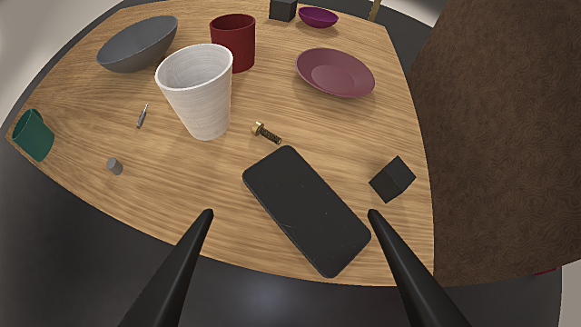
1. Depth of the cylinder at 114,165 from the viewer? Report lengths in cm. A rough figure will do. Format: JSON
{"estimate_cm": 21}
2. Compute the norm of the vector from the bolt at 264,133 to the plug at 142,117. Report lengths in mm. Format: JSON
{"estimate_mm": 196}
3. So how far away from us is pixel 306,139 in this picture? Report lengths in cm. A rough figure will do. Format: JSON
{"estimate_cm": 28}
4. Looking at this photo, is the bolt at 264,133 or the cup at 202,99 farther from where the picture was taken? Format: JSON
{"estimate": "bolt"}
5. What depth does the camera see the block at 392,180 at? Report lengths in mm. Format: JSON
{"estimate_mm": 219}
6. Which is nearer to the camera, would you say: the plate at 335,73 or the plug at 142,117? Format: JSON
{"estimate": "plug"}
